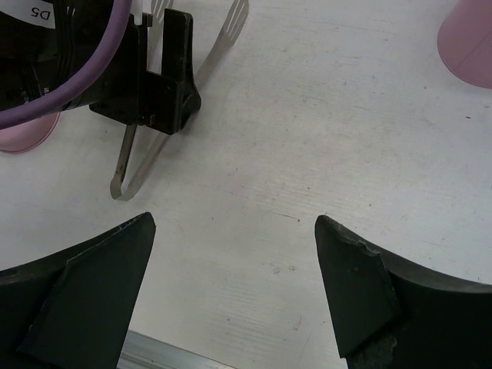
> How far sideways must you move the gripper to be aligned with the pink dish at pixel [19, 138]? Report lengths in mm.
It comes to 267 mm to the left.
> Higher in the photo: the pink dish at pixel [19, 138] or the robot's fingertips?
The pink dish at pixel [19, 138] is higher in the photo.
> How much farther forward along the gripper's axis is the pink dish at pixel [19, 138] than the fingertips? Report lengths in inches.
7.4 in along the approach axis.
